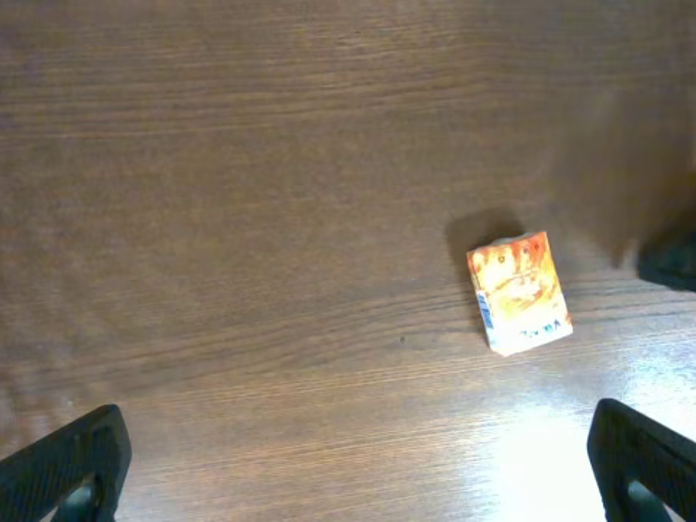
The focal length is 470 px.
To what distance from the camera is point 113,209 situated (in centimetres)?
32.4

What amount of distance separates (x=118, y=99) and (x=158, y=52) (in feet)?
0.14

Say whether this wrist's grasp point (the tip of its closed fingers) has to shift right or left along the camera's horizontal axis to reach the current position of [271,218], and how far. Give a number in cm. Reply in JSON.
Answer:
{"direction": "left", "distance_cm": 5.5}

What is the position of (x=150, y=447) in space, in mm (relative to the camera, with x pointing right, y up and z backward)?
(-138, -130, -331)

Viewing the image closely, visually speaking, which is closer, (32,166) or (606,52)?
(32,166)

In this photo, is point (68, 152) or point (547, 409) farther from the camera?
point (547, 409)

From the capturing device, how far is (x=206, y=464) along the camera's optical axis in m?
0.33

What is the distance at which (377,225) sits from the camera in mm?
335

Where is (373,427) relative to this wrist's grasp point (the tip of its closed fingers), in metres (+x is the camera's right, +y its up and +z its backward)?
(0.016, -0.087, -0.246)

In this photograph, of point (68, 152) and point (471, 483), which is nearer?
point (68, 152)

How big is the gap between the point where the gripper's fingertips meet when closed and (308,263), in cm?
24.2

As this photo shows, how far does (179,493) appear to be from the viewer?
33.3 cm

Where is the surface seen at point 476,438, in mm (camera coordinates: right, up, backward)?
(96, -132, -346)

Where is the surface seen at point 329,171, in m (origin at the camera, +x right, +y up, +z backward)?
(-0.013, 0.063, -0.332)

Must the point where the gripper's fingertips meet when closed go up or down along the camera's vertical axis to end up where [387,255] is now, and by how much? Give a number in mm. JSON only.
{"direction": "up", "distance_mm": 38}

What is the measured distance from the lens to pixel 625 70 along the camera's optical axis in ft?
1.12

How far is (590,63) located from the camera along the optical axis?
34.1 cm

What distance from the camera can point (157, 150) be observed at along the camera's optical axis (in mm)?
324

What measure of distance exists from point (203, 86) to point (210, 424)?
23.4 cm

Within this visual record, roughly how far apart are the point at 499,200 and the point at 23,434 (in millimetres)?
370

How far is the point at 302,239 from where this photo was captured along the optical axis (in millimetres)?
333

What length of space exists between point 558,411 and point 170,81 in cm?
36.7

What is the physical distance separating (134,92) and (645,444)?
0.34 meters

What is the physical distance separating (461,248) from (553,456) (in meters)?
0.17

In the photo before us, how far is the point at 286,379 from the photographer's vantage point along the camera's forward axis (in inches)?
13.21
